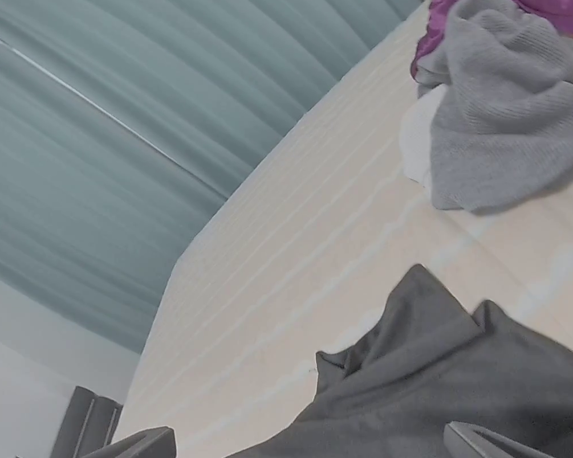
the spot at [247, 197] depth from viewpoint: 993 millimetres
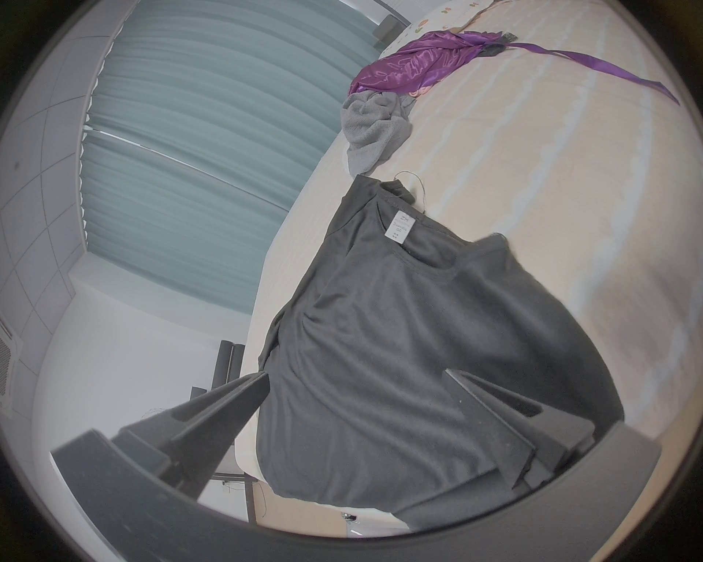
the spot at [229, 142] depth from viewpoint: 1105 millimetres
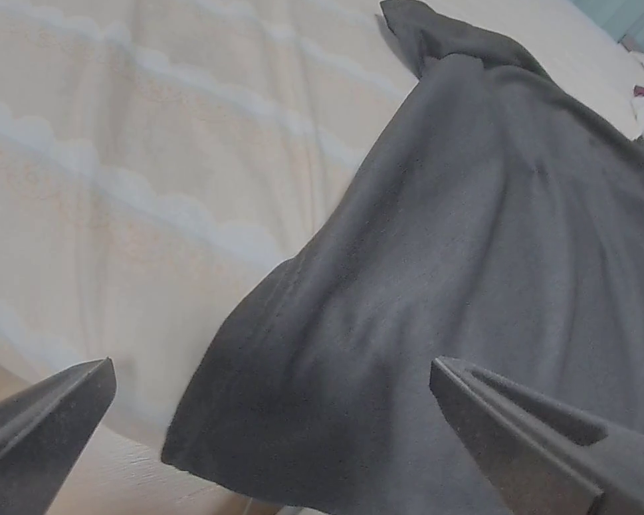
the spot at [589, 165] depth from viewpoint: 303 millimetres
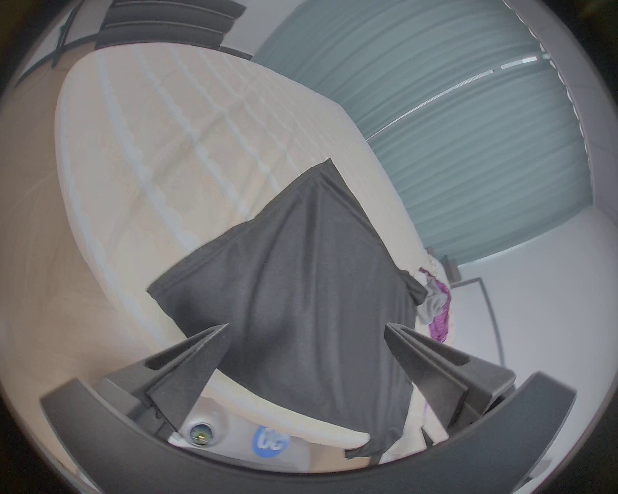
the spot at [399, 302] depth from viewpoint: 430 millimetres
